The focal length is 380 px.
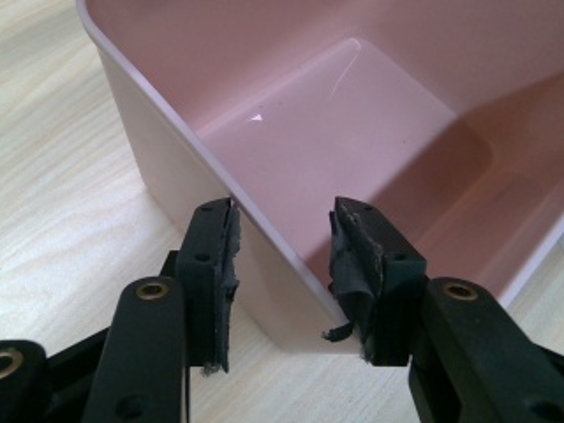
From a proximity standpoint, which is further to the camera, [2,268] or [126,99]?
[2,268]

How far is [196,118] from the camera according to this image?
24.5cm

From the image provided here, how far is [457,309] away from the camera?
0.067 meters

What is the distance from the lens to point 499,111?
268 millimetres

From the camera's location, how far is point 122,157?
0.758 feet

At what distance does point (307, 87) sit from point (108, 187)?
0.154 meters

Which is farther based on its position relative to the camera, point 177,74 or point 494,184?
point 494,184

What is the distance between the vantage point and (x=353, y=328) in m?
0.085

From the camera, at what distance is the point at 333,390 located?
20.4cm

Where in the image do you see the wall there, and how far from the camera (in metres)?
(282, 256), 0.085 metres

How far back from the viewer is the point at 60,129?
23.1 centimetres

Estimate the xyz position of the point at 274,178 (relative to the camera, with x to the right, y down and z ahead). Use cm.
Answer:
(-0.6, -2.1, 24.5)

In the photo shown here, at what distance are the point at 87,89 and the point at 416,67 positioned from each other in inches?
9.24

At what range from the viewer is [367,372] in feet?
0.690

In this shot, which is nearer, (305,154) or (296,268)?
(296,268)

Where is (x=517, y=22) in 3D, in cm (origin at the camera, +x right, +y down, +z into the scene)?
(13.3, -10.8, 22.8)

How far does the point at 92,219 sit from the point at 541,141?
0.923 feet
